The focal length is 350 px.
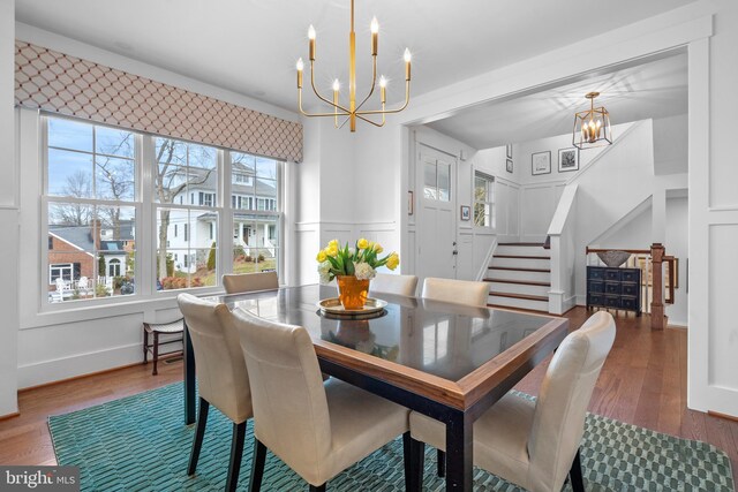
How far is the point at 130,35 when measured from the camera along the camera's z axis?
264 cm

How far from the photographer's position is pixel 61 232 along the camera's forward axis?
9.09 ft

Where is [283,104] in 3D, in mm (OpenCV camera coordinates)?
(-973, -1606, 3969)

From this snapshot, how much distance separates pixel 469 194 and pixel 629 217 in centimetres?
269

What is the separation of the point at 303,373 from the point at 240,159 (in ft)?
10.9

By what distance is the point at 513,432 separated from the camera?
3.92 ft

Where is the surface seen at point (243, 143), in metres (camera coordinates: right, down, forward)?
(-1.31, -1.08, 3.68)

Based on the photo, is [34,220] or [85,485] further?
[34,220]

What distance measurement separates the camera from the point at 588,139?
4.12 meters

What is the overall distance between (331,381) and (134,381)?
81.4 inches

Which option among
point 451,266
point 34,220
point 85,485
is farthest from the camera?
point 451,266

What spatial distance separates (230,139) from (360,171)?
152 cm

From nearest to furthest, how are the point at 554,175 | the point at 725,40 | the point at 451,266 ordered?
the point at 725,40 < the point at 451,266 < the point at 554,175

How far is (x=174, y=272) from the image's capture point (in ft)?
11.1

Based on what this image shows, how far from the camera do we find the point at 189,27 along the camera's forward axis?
254 centimetres

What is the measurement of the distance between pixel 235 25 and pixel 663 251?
5.34 metres

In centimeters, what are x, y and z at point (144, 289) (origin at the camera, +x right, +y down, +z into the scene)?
(-203, 40, 317)

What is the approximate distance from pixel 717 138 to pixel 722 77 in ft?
1.23

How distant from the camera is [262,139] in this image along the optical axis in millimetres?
3832

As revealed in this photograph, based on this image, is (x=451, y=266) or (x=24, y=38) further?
(x=451, y=266)

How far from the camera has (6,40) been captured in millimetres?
2141

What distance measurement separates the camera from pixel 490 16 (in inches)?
95.3

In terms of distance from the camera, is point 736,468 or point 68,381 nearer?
point 736,468
